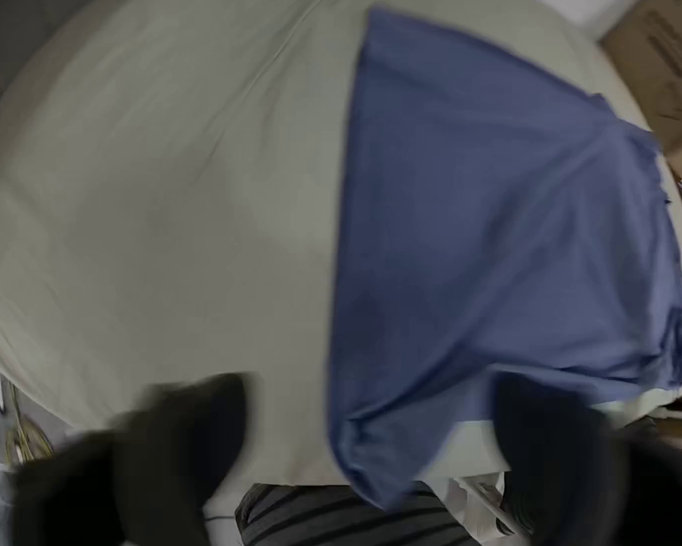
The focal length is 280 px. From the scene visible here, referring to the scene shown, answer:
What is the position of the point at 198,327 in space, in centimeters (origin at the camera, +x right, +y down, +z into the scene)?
(-9.3, 3.6, 16.8)

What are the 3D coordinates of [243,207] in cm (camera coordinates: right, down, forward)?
(-6.8, -4.5, 18.6)

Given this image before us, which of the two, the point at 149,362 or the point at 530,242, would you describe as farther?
the point at 530,242

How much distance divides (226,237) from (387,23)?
0.32m

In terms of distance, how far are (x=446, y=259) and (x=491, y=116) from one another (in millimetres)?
180

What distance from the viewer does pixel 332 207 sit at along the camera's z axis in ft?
0.64

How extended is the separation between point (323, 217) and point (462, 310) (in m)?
0.12

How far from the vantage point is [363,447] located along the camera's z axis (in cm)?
16.9

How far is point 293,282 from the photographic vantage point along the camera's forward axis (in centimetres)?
18.1

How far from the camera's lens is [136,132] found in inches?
7.34

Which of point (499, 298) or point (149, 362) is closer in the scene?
point (149, 362)

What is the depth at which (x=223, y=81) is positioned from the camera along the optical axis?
20.6 centimetres

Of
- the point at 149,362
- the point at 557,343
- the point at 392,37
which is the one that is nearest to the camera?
the point at 149,362

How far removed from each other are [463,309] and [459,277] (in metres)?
0.02

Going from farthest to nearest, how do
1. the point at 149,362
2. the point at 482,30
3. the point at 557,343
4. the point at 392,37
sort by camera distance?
1. the point at 482,30
2. the point at 392,37
3. the point at 557,343
4. the point at 149,362

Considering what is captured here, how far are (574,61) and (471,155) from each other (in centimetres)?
52.4

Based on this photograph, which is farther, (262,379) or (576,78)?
(576,78)

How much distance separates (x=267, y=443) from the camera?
0.16m

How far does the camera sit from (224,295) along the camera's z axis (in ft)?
0.57

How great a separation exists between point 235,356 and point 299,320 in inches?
1.87

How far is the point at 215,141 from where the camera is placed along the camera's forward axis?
0.634 ft

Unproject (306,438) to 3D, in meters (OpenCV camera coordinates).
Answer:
(-0.024, 0.108, 0.164)

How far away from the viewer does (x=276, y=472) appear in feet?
0.54
